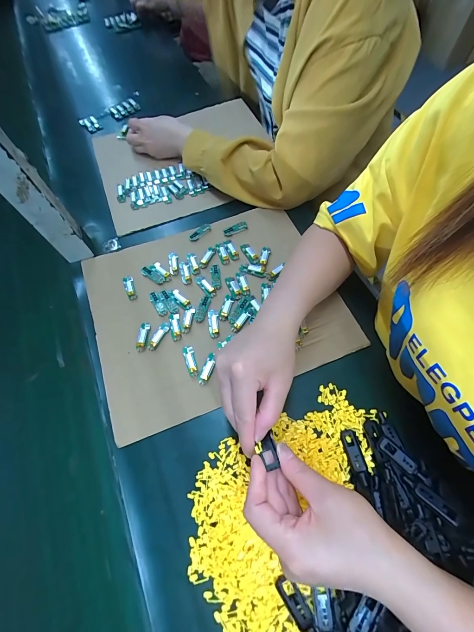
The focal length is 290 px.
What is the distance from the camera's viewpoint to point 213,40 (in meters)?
0.707

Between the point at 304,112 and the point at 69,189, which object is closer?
the point at 304,112

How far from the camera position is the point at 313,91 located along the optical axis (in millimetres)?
393

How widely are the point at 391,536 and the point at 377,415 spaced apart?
0.522ft

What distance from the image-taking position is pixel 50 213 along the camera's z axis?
388mm

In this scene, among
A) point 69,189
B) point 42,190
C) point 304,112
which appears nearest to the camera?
point 42,190

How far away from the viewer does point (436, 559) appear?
27.6cm

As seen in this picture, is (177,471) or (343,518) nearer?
(343,518)

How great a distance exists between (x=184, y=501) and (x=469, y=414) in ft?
0.935

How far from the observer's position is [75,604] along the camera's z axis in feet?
0.983

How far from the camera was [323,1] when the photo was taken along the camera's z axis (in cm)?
35.3

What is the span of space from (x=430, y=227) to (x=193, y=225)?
0.371m

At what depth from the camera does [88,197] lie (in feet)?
1.817

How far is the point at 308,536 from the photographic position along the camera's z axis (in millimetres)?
202

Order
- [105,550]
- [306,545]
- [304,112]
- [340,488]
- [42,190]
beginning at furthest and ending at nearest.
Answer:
1. [304,112]
2. [42,190]
3. [105,550]
4. [340,488]
5. [306,545]

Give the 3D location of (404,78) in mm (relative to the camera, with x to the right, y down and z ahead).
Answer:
(270, -382, 471)

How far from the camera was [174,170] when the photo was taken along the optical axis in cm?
56.5

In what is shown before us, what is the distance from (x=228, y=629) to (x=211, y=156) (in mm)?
600

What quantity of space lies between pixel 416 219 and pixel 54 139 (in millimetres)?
705

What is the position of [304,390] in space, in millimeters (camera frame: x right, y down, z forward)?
(85, 94, 372)

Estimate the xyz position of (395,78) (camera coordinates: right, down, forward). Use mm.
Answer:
(246, -368, 453)

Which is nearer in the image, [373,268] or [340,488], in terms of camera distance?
[340,488]

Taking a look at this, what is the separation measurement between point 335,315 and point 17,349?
0.469 meters
